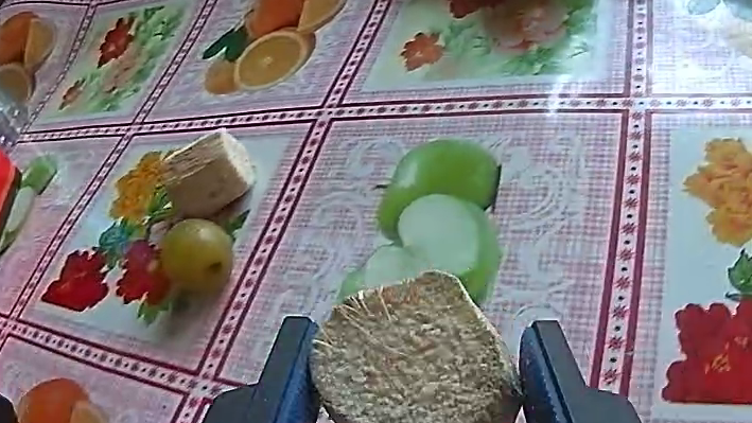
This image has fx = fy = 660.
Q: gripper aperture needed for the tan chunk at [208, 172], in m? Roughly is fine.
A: 0.03m
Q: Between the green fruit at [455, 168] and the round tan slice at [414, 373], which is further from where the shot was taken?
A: the green fruit
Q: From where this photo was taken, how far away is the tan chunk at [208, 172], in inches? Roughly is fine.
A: 9in
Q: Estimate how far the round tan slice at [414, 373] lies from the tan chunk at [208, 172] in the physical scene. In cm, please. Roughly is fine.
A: 15cm
